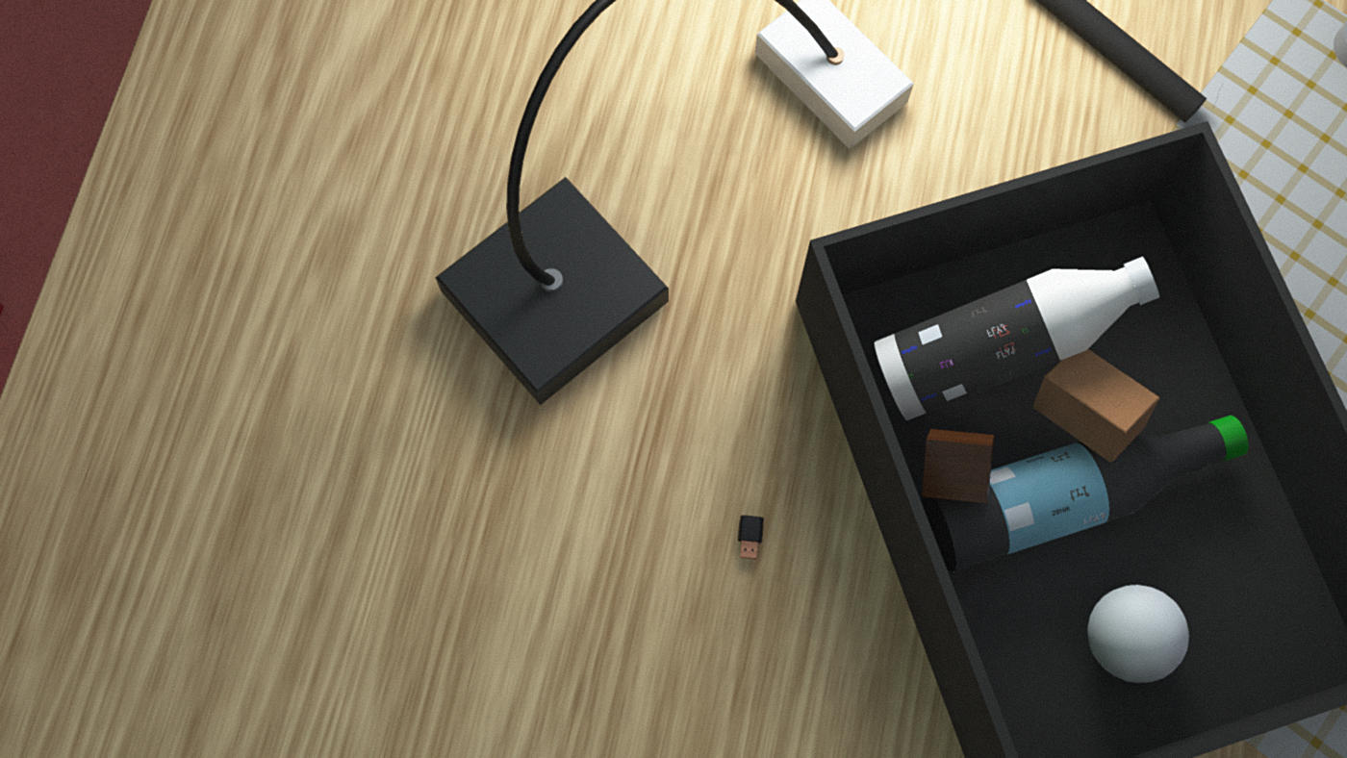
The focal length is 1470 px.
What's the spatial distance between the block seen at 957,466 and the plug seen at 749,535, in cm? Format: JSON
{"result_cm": 16.4}
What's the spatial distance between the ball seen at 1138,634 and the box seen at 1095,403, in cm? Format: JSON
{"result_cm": 15.8}
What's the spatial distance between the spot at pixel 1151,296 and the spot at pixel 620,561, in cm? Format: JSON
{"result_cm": 41.5}
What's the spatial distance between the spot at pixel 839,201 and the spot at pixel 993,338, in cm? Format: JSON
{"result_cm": 20.7}
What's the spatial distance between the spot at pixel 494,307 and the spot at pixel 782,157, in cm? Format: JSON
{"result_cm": 26.3}
